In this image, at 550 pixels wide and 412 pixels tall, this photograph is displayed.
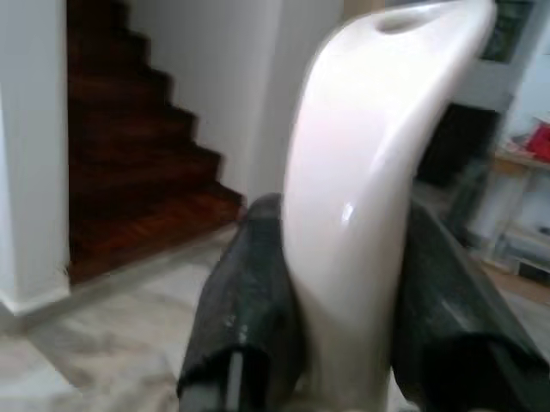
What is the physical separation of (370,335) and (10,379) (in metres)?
1.110

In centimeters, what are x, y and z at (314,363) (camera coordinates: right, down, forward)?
(0.7, 3.1, 6.5)

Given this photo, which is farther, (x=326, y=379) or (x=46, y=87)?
(x=46, y=87)

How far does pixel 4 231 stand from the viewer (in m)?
0.892

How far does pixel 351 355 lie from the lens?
63mm

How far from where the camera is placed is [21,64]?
812mm

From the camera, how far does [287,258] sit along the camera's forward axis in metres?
0.063

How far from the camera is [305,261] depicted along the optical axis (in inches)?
2.38

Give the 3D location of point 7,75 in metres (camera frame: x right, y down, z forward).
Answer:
(-0.621, -0.288, 0.798)

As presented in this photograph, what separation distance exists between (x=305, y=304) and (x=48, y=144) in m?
1.056

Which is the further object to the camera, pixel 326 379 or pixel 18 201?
pixel 18 201

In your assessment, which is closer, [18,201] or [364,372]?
[364,372]

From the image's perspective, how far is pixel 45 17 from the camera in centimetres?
82.9

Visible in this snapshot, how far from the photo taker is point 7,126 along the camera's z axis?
82.5 centimetres

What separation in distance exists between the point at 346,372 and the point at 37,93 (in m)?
1.035

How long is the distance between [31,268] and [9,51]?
57.3 centimetres

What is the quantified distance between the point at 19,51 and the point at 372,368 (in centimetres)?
103.1

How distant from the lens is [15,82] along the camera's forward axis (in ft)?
2.667

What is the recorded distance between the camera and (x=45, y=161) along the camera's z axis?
2.994 feet

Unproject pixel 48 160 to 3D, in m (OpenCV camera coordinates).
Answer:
(-0.612, -0.105, 0.924)

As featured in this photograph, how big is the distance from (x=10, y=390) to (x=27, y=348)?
121 mm
